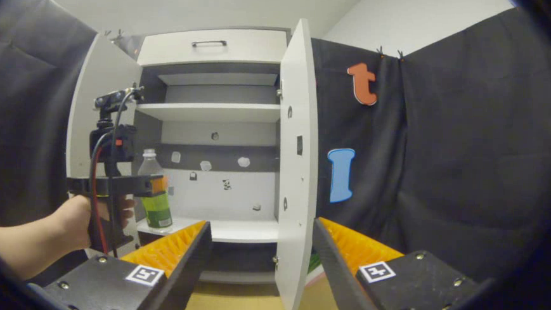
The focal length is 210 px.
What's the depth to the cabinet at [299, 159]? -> 38.4 cm.
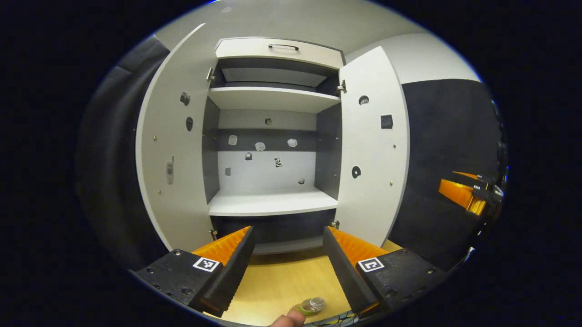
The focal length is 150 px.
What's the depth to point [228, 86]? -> 57.0 cm.
